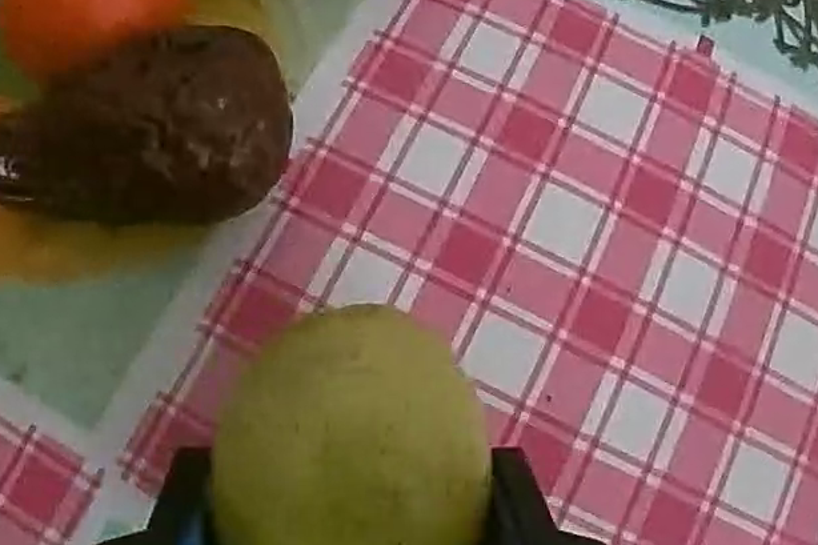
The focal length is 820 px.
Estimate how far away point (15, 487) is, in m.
0.127
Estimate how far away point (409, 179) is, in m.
0.144
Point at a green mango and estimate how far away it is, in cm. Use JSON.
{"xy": [353, 493], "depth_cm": 9.5}
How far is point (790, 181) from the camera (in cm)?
14.4
